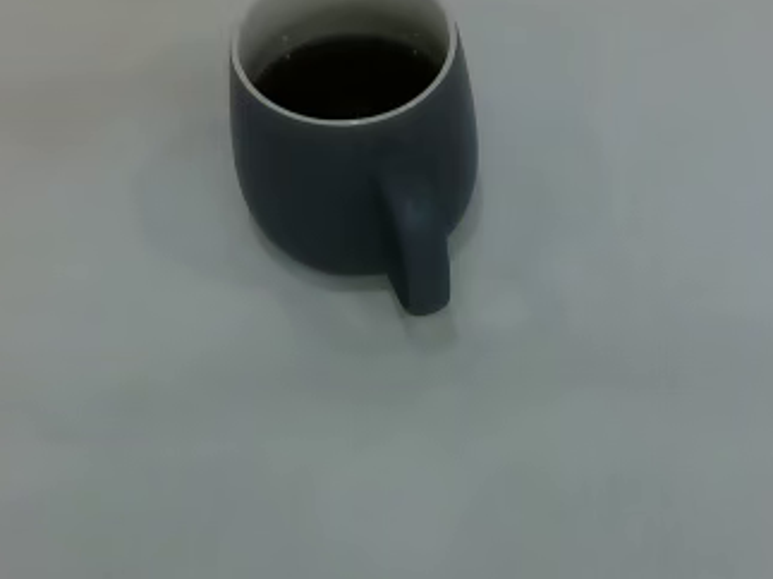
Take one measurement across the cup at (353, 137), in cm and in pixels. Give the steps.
Real size ≈ 9.4 cm
Endpoints: (233, 137), (475, 137)
Apparent size = 475 - 233 = 242 px
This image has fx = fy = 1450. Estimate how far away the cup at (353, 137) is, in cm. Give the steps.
Distance = focal length · real size / apparent size = 1450 · 9.4 / 242 = 56.3 cm
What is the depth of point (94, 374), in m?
0.564
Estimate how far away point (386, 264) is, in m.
0.564
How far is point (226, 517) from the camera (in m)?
0.534
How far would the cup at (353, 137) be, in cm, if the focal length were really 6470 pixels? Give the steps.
Distance = focal length · real size / apparent size = 6470 · 9.4 / 242 = 251.3 cm
